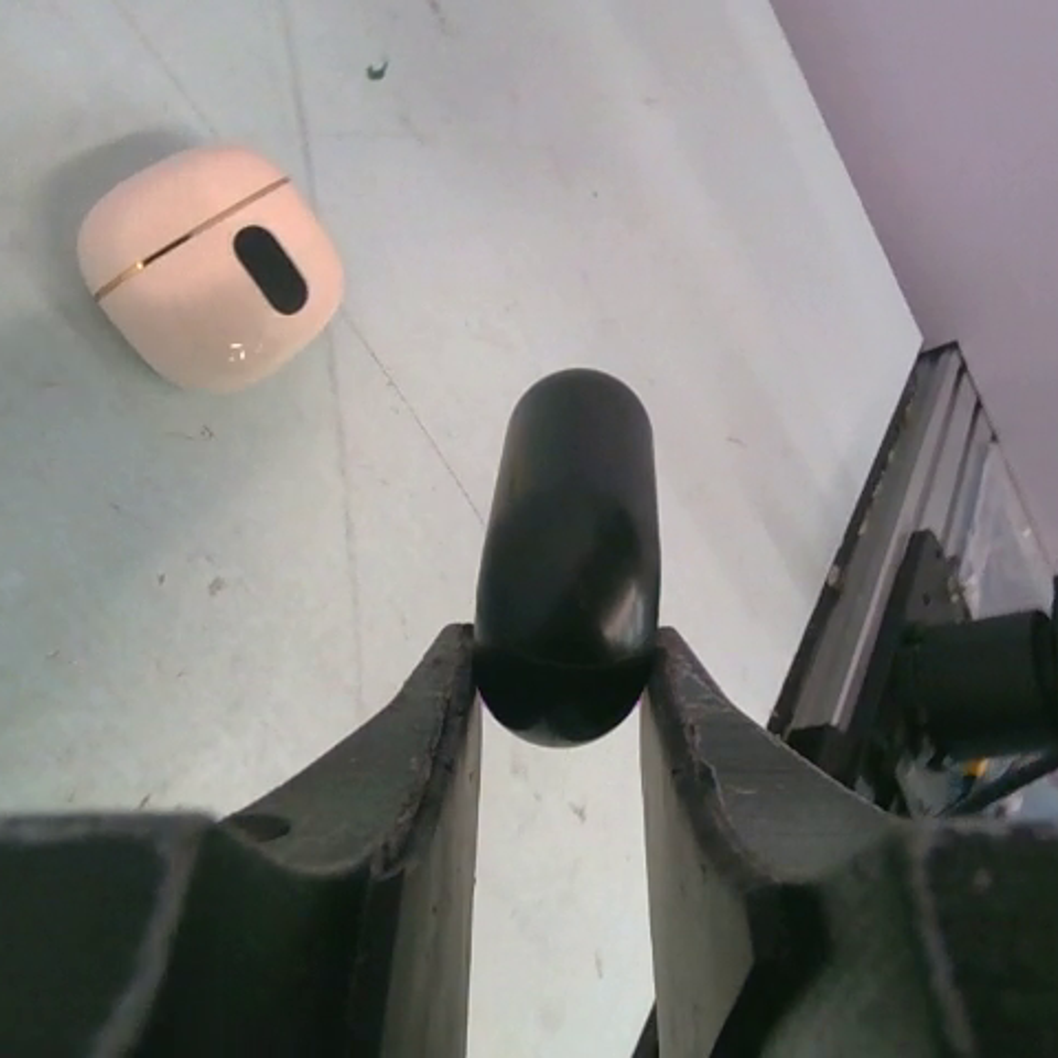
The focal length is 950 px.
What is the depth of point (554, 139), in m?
0.331
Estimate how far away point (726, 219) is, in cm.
42.6
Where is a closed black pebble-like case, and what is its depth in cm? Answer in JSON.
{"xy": [567, 541], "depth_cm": 12.5}
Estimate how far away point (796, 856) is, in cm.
6.7
